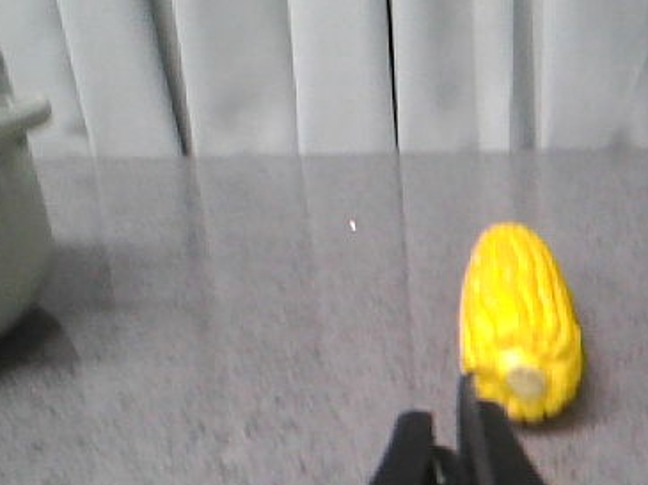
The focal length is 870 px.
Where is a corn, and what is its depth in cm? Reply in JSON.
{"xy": [519, 331], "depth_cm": 34.6}
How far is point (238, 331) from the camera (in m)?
0.456
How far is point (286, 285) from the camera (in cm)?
51.4
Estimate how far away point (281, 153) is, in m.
0.810
